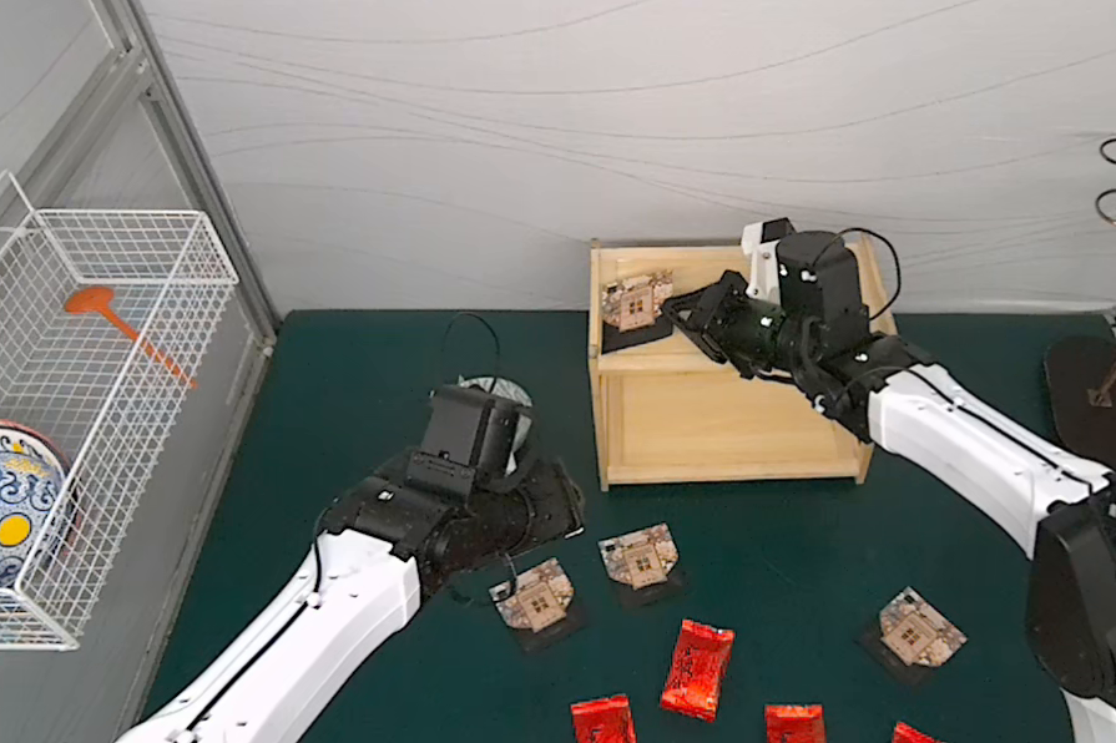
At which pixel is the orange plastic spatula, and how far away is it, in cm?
(89, 298), 79.9 cm
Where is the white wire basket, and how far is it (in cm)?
(72, 347), 77.4 cm
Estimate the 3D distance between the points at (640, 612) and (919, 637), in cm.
29.1
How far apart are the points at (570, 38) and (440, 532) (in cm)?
60.6
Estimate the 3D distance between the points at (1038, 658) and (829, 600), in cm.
38.2
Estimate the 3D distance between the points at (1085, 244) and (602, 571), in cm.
76.2
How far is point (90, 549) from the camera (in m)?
0.616
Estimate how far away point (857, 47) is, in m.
0.976
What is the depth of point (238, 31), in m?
0.948
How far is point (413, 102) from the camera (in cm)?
102.1
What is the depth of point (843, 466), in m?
1.059
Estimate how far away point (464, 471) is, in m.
0.632
